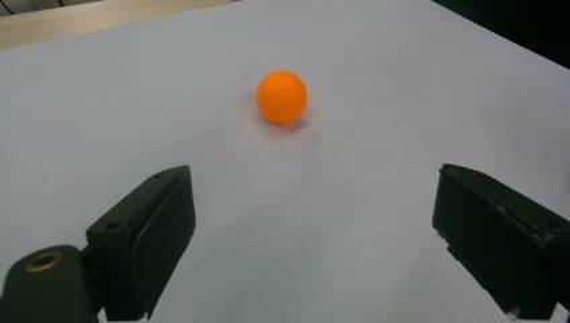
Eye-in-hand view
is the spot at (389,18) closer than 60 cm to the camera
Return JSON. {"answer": true}
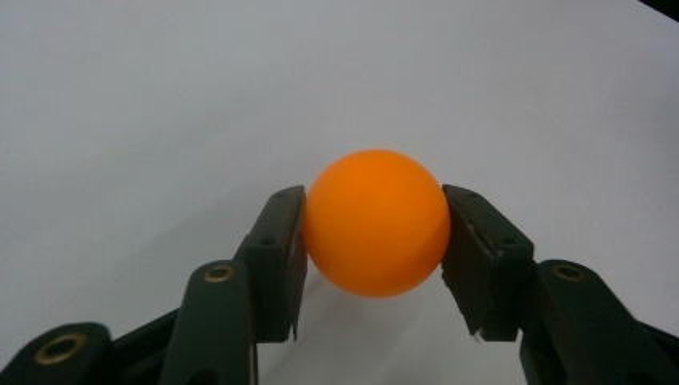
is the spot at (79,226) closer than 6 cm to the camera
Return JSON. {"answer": false}
